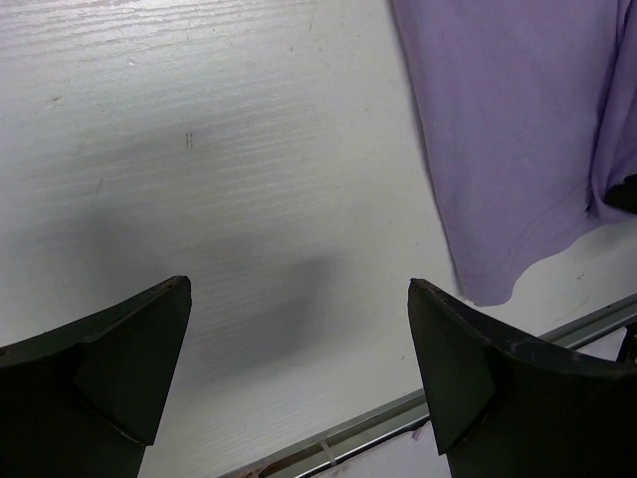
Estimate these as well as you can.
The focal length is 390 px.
How far to the left or right of where the gripper is pointing is the lavender-purple cloth t-shirt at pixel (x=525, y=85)?
A: 12.2 centimeters right
B: 12.2 centimeters left
A
Distance from the jaw tips to the lavender-purple cloth t-shirt along the approach axis?
A: 32.3 centimeters
B: 12.0 centimeters
C: 7.3 centimeters
D: 19.7 centimeters
B
